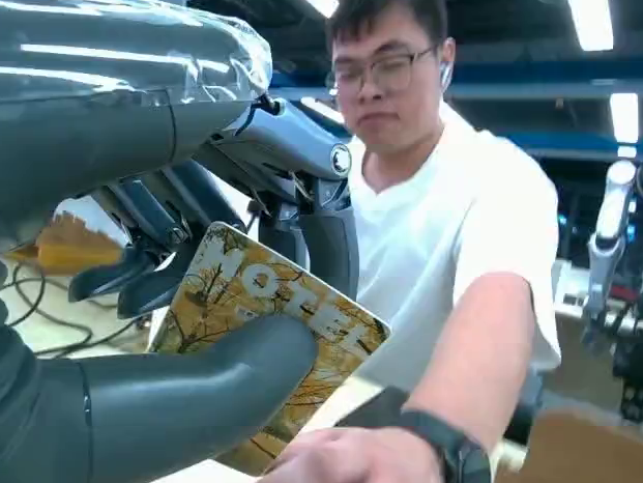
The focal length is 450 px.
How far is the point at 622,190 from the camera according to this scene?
1.794 metres

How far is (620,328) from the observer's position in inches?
72.71

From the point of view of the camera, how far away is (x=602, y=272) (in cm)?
185.7

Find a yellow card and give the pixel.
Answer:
(331, 365)

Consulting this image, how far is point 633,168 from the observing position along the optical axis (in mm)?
1775
